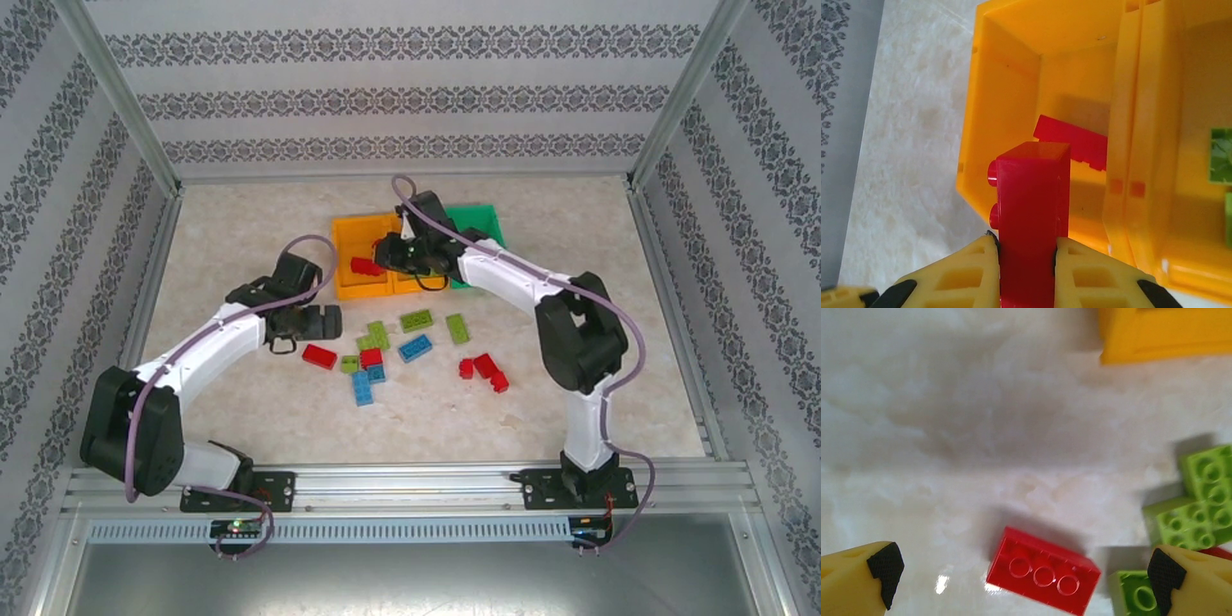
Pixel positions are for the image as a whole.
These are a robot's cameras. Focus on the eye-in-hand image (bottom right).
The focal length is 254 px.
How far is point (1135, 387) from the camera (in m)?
0.173
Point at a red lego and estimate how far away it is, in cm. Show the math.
Pixel: (1043, 571)
Edge pixels: (995, 554), (1094, 590)
Size in the image = sqrt((1094 - 995)**2 + (590 - 554)**2) = 105 px
True size ~ 6.5 cm
Depth = focal length * true size / size in the image = 254 * 6.5 / 105 = 15.7 cm
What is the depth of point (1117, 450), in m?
0.174
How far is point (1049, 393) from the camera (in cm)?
17.0
